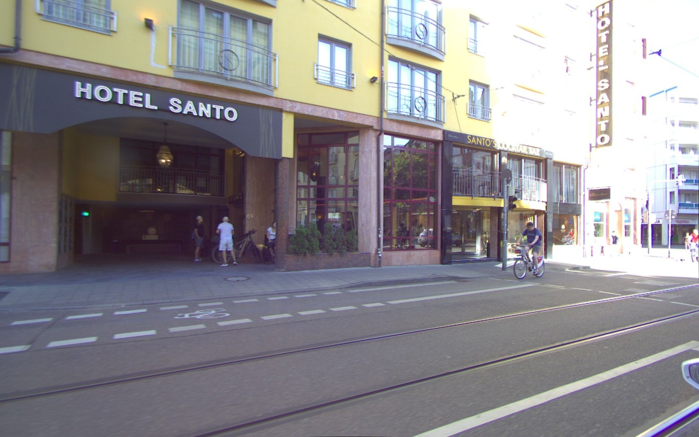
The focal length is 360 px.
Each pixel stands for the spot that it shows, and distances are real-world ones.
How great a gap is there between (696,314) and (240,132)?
11.3 m

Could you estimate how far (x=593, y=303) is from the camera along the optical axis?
7288mm

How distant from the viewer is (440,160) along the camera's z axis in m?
14.7

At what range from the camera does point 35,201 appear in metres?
10.6

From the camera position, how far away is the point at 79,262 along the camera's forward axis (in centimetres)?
1264

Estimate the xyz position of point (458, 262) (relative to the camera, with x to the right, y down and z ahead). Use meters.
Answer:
(4.35, 1.63, 14.59)

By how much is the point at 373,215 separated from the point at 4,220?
11.2 m

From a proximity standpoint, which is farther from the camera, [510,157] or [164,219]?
[164,219]

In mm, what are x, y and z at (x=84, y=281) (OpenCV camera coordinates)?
(-6518, 1413, 8732)

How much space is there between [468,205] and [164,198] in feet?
45.7

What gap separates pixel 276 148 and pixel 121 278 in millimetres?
5492

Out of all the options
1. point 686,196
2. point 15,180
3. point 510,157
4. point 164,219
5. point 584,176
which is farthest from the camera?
point 686,196

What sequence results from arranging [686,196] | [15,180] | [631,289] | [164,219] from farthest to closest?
[686,196], [164,219], [15,180], [631,289]

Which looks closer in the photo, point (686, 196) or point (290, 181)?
point (290, 181)

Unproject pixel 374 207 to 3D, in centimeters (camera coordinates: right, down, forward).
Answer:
(80, -48, 1313)

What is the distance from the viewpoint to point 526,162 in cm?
1815

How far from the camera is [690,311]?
264 inches

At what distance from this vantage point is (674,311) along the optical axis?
672 cm

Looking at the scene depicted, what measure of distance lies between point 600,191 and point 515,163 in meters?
5.70

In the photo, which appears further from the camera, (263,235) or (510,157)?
(510,157)

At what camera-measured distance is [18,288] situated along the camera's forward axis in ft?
25.7

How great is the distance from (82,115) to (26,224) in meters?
4.17

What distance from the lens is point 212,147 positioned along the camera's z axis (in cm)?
1715
